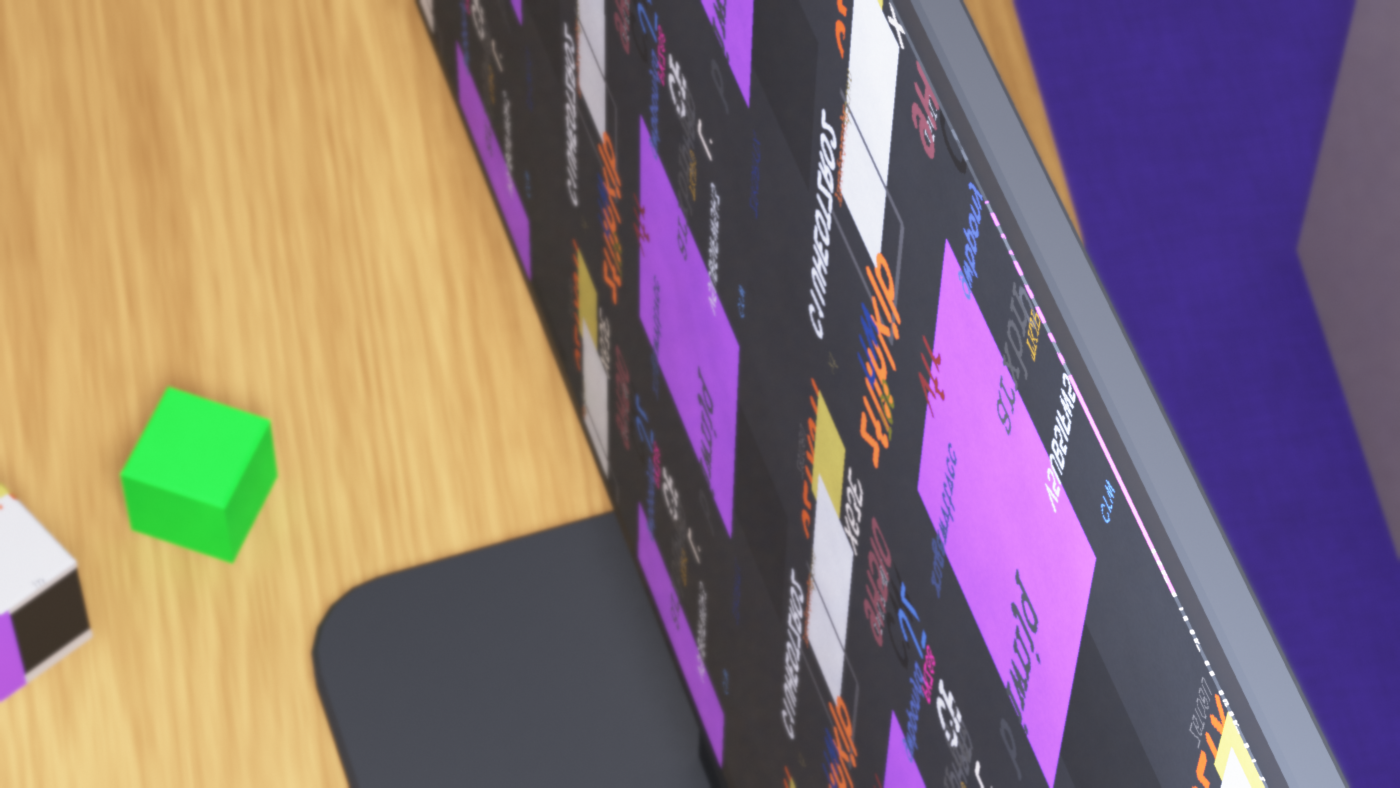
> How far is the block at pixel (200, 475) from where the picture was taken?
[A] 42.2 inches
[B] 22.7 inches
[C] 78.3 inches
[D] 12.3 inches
A
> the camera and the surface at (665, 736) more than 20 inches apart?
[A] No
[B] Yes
B
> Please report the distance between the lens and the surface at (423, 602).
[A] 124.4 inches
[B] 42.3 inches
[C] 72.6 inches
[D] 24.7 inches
B
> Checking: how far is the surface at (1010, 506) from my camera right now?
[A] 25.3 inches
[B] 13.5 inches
A
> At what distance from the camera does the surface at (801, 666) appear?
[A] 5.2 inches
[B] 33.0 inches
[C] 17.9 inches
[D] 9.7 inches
B
